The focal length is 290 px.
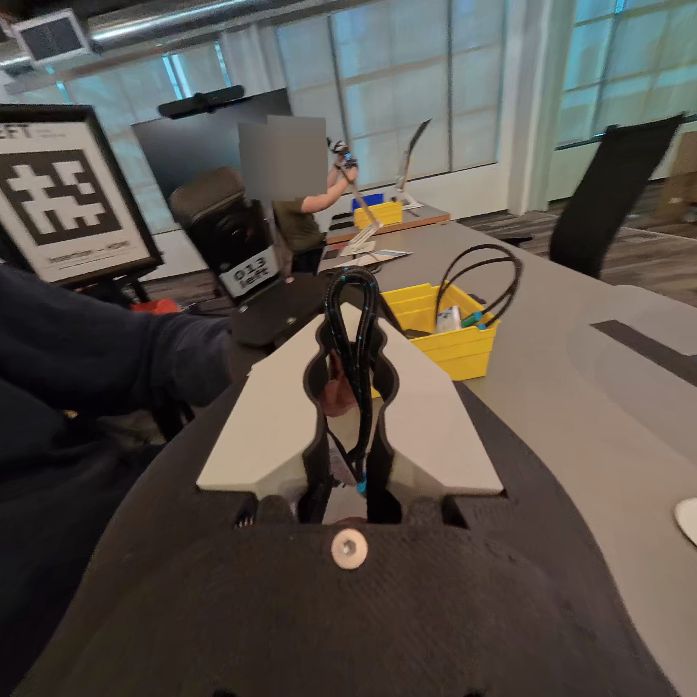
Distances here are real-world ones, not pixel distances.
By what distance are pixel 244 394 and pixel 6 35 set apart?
19.912 ft

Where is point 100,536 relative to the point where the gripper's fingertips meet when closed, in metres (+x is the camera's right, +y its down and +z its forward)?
(-0.224, 0.184, 0.111)

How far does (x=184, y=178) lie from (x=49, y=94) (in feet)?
8.646

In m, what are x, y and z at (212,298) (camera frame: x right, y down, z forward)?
(-1.717, -0.630, 3.693)

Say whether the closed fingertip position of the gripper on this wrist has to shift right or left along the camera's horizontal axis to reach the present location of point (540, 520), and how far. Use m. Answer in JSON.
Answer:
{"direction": "right", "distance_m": 0.038}

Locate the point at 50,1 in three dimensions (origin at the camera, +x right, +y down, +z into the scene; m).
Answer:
(-3.231, -3.754, 3.168)

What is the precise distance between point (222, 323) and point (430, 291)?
16.24 inches

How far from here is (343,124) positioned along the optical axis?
428.5cm

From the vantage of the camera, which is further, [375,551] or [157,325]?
[157,325]

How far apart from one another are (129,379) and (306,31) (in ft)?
17.702

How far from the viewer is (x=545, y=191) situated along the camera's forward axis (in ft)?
14.274

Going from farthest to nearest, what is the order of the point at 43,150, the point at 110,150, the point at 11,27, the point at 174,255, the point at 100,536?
the point at 174,255 > the point at 11,27 > the point at 110,150 > the point at 43,150 > the point at 100,536

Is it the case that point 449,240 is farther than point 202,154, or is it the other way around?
point 202,154

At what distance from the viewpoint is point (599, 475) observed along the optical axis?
0.307 m

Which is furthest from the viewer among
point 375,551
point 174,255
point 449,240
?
point 174,255

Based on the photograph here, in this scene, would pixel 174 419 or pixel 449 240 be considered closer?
pixel 174 419

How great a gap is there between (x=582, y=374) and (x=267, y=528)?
533 millimetres

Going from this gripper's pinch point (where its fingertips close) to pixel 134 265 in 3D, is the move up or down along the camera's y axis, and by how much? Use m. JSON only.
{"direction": "up", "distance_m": 0.180}

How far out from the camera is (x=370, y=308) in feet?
0.410

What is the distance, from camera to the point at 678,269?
2104 millimetres

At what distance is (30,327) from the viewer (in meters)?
0.299

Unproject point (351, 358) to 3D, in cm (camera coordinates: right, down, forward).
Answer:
(0.1, 0.4, 12.7)

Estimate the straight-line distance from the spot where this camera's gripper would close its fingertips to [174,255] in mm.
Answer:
5688

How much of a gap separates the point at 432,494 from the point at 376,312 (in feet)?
0.260

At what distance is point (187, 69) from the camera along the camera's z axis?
152.93 inches

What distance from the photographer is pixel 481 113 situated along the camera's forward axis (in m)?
4.240

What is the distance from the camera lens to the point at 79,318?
0.331 metres
